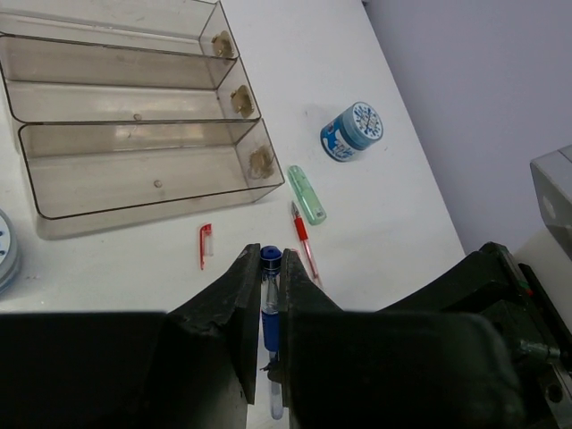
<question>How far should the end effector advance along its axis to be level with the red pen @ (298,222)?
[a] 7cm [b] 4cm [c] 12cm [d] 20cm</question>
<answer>d</answer>
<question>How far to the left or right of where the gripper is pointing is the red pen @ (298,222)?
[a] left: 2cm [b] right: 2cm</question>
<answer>b</answer>
